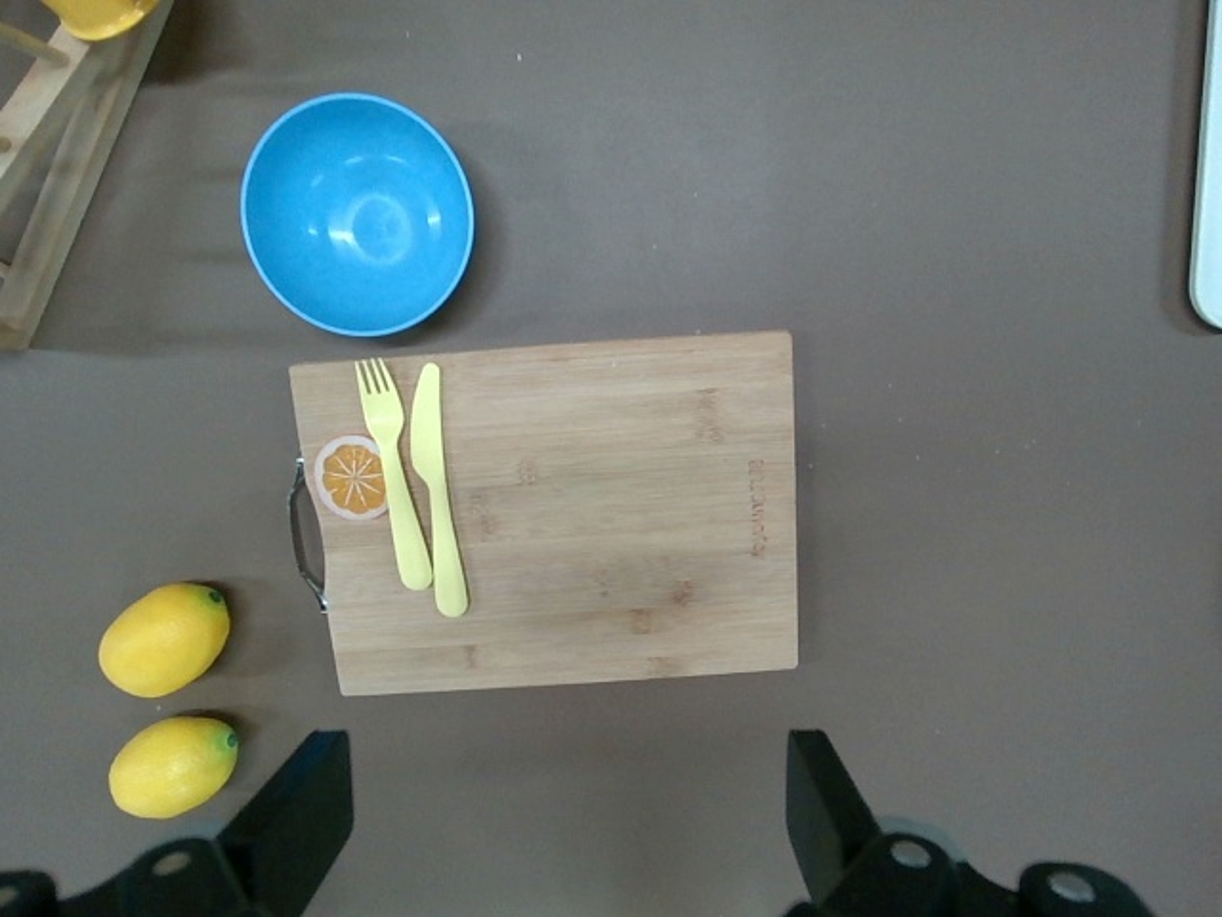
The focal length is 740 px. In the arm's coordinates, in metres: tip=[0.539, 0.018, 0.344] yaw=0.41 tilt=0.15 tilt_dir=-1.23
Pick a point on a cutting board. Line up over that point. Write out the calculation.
Cutting board: at (621, 469)
Spot straight below the gripper: (606, 442)
Gap right in the picture ~ 0.010 m
Gap up in the picture ~ -0.017 m
Picture right, in the arm's axes = (cos(yaw), sin(yaw)) = (cos(0.41), sin(0.41)) = (0.917, 0.399)
Picture up, in the arm's axes = (-sin(yaw), cos(yaw)) = (-0.399, 0.917)
Move = gap right * picture right + gap up * picture up = 0.010 * (0.917, 0.399) + (-0.017) * (-0.399, 0.917) = (0.016, -0.012) m
Target = tip + move = (0.539, 0.018) + (0.016, -0.012) = (0.555, 0.006) m
Length of the move = sqrt(0.016**2 + (-0.012)**2) = 0.02000 m
Lined up already (within 0.02 m)? 0.02000 >= 0.02, so no
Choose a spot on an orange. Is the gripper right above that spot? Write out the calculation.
Orange: at (350, 478)
Spot straight below the gripper: (606, 442)
Gap right in the picture ~ -0.171 m
Gap up in the picture ~ -0.019 m
Picture right, in the arm's axes = (cos(yaw), sin(yaw)) = (cos(0.41), sin(0.41)) = (0.917, 0.399)
Picture up, in the arm's axes = (-sin(yaw), cos(yaw)) = (-0.399, 0.917)
Move = gap right * picture right + gap up * picture up = -0.171 * (0.917, 0.399) + (-0.019) * (-0.399, 0.917) = (-0.149, -0.086) m
Target = tip + move = (0.539, 0.018) + (-0.149, -0.086) = (0.390, -0.068) m
Length of the move = sqrt((-0.149)**2 + (-0.086)**2) = 0.172 m
Lined up (within 0.02 m)? 0.172 >= 0.02, so no
